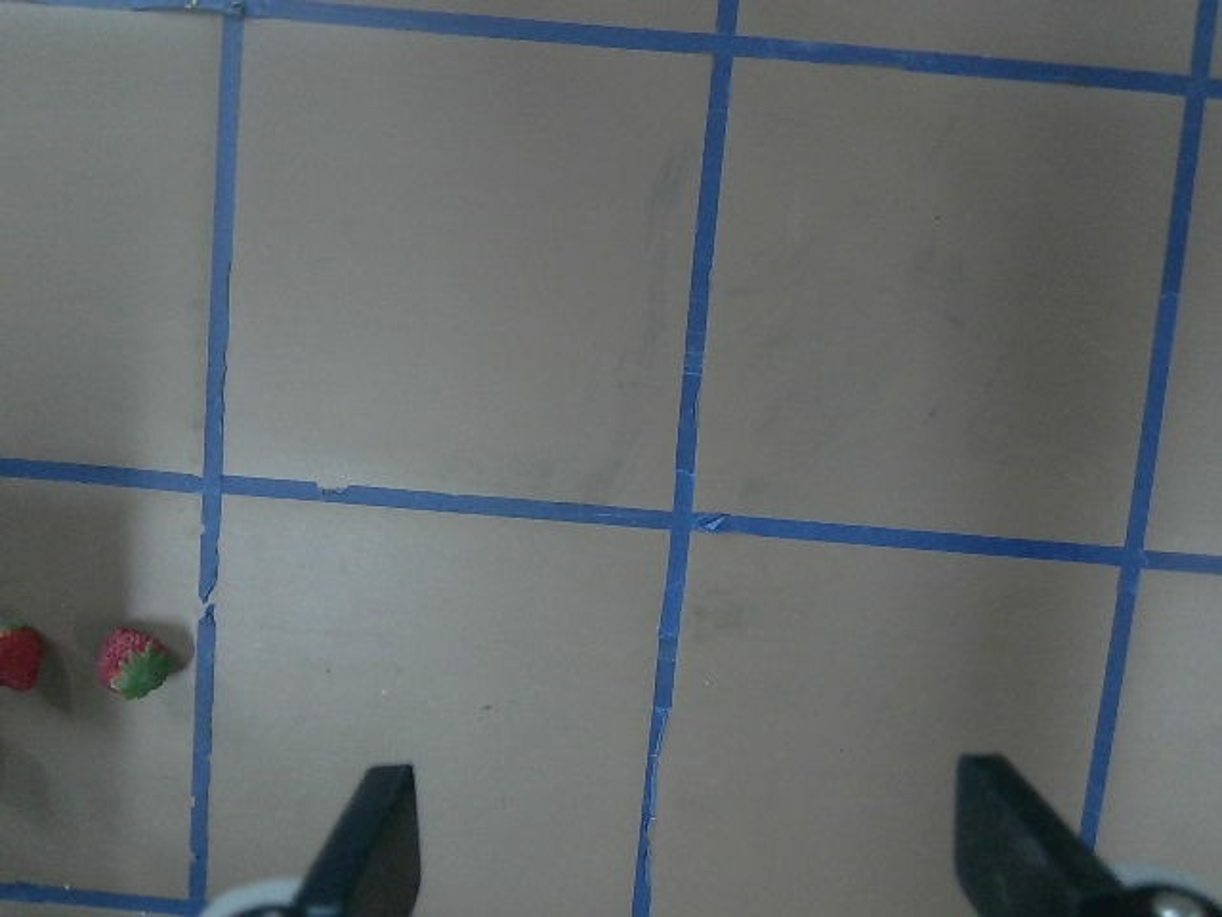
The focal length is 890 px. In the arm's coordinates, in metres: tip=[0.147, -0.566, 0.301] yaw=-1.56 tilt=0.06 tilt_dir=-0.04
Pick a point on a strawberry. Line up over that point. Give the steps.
Strawberry: pixel (134, 660)
Where the gripper would land: (642, 545)
Error right in the image: about -0.257 m
Error up in the image: about -0.049 m
Image right, in the arm's axes = (cos(yaw), sin(yaw)) = (cos(-1.56), sin(-1.56)) = (0.011, -1.000)
Image up, in the arm's axes = (-sin(yaw), cos(yaw)) = (1.000, 0.011)
Move = error right * image right + error up * image up = -0.257 * (0.011, -1.000) + (-0.049) * (1.000, 0.011) = (-0.052, 0.256) m
Target = tip + move = (0.147, -0.566) + (-0.052, 0.256) = (0.095, -0.310) m
Distance to move = sqrt((-0.052)^2 + 0.256^2) = 0.261 m
Already lined up (within 0.02 m)? 0.261 >= 0.02, so no
